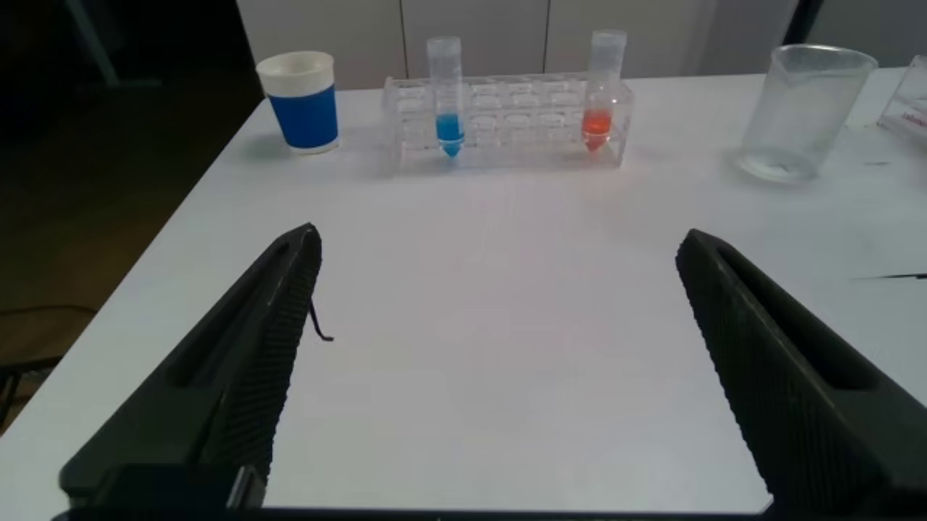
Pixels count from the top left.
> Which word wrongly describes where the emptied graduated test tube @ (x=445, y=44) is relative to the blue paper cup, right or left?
left
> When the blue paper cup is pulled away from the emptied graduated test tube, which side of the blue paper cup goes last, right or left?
right
